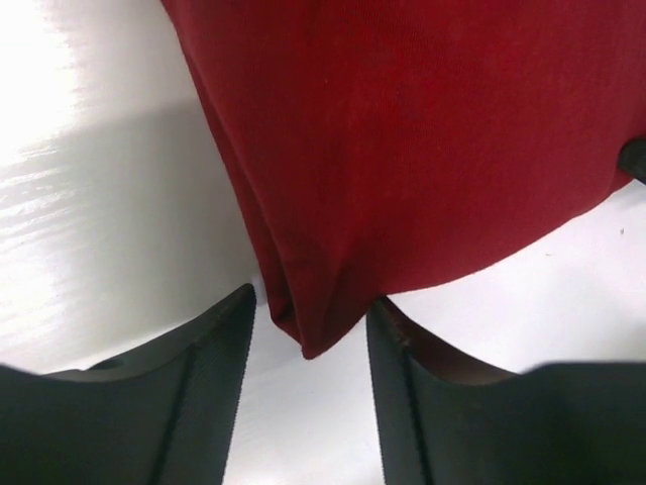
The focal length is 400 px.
How far apart are the fingertips and the red cloth at <405, 141>? -> ~6.5 cm
